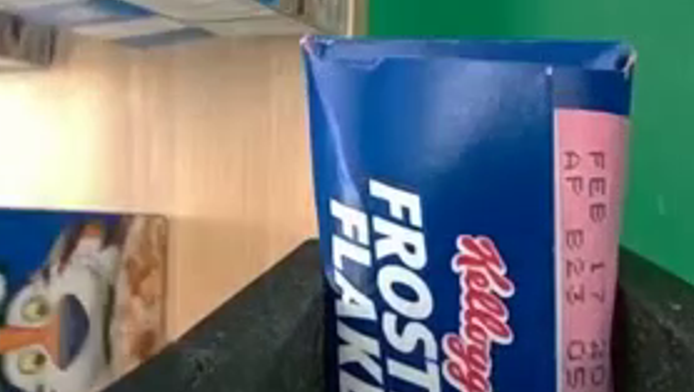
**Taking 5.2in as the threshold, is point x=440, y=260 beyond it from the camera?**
no

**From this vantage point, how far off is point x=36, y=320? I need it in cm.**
23.5cm from the camera.

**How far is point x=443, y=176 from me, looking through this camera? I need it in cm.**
8.1cm, roughly.

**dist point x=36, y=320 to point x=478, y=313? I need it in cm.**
Best guess: 18.4cm.

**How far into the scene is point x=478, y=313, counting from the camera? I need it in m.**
Roughly 0.083m from the viewpoint.

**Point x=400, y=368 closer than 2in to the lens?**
no

